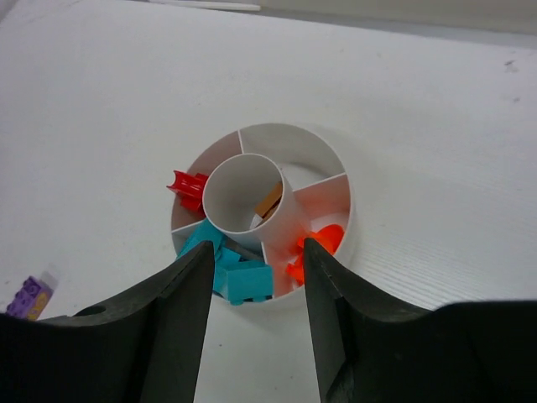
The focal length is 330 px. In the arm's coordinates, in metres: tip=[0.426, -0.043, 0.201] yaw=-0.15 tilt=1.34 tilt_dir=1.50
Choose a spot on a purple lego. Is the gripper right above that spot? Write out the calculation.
Purple lego: pixel (30, 301)
Where the gripper would land: (322, 306)
Gap right in the image ≈ -0.342 m
Gap up in the image ≈ 0.018 m
Image right, in the arm's axes = (cos(yaw), sin(yaw)) = (cos(-0.15), sin(-0.15)) = (0.989, -0.149)
Image up, in the arm's axes = (-sin(yaw), cos(yaw)) = (0.149, 0.989)
Move = gap right × image right + gap up × image up = -0.342 × (0.989, -0.149) + 0.018 × (0.149, 0.989) = (-0.336, 0.069) m
New position = tip + move = (0.426, -0.043) + (-0.336, 0.069) = (0.090, 0.026) m
Length of the move = √((-0.336)² + 0.069²) = 0.343 m
Lined up (within 0.02 m)? 0.343 ≥ 0.02, so no
